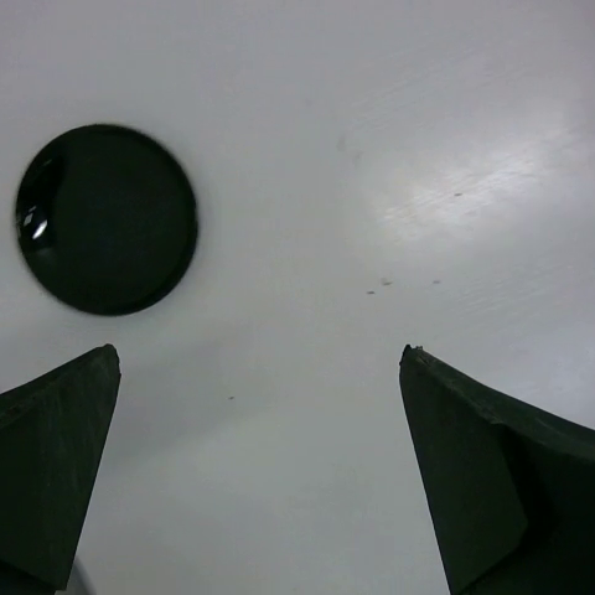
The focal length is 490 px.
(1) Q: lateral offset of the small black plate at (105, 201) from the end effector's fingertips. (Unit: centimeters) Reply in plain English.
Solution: Seen from the wrist camera, the small black plate at (105, 201) is offset from the fingertips by 13.0 cm left.
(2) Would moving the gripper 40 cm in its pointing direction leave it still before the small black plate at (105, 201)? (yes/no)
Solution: No
